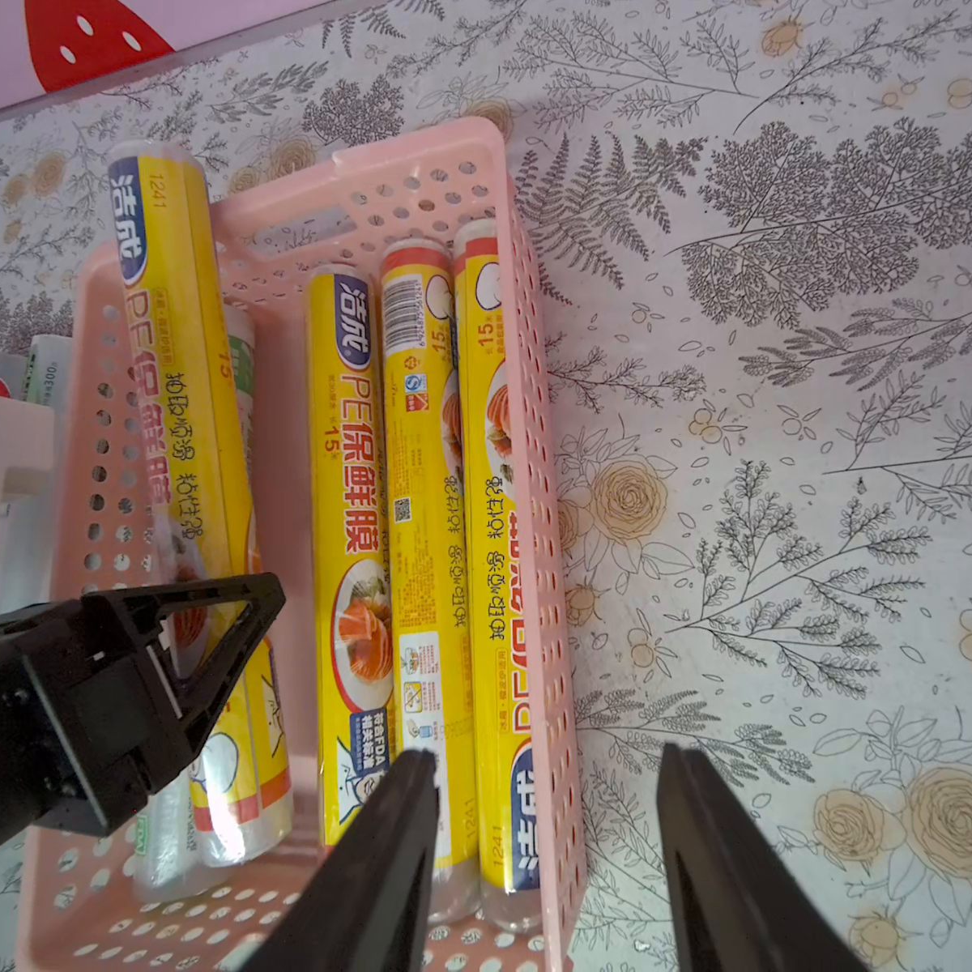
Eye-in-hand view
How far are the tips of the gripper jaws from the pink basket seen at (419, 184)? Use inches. Around 10 inches to the pink basket seen at (419, 184).
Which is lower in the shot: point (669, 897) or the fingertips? In the shot, point (669, 897) appears lower than the fingertips.
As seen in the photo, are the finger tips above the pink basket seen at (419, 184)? No.
